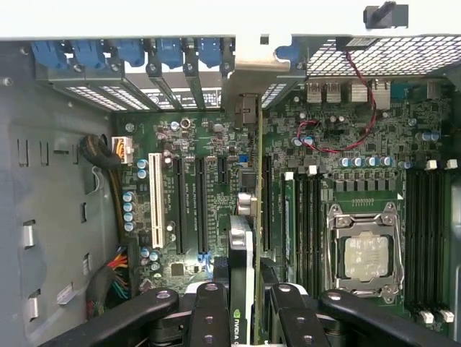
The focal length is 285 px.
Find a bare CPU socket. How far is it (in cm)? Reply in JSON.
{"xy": [365, 253], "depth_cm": 27.2}
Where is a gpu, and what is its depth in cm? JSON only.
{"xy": [241, 260], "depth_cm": 12.8}
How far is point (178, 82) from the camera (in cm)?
17.5
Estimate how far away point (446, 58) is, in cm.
19.4
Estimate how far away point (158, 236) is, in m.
0.26
